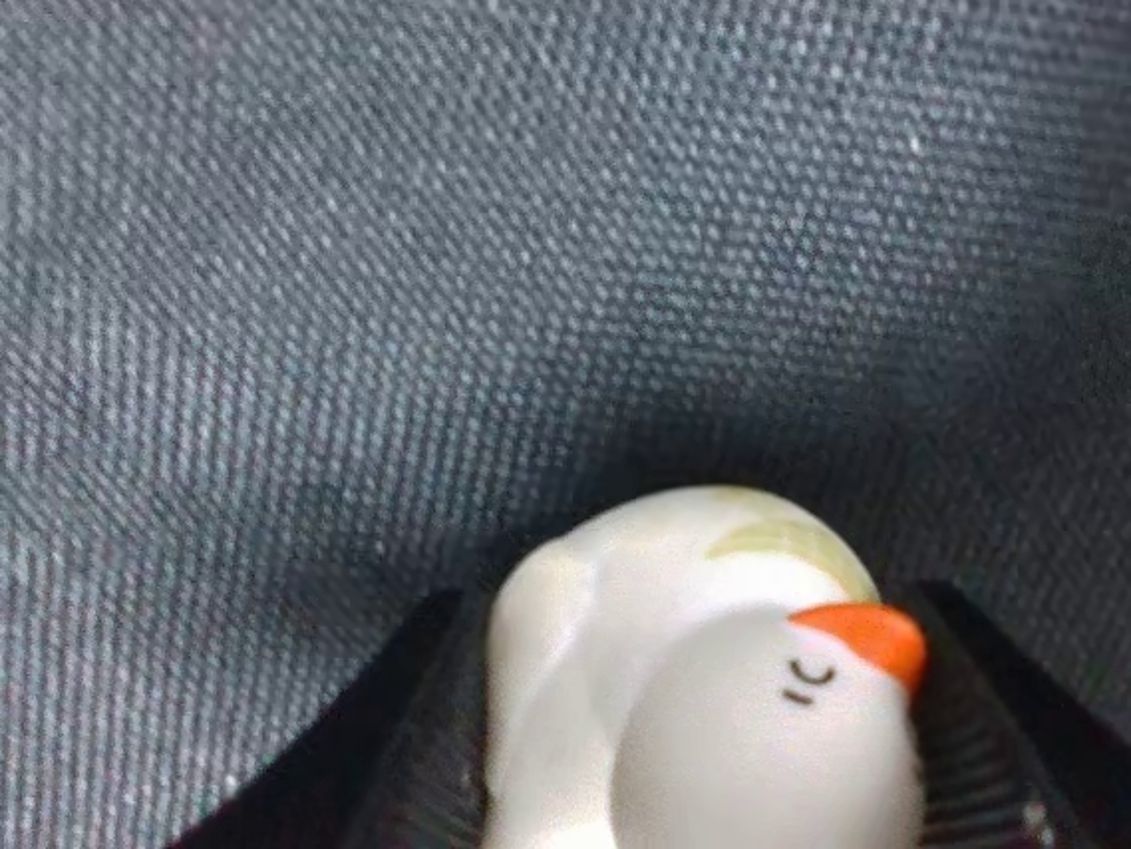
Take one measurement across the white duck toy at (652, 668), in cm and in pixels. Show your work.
Real size ≈ 4.0 cm
Edge pixels: (487, 668), (921, 668)
Size in the image = 921 − 487 = 434 px
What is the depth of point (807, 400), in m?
0.126
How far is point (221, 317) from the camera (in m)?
0.121
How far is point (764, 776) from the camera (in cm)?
9.5
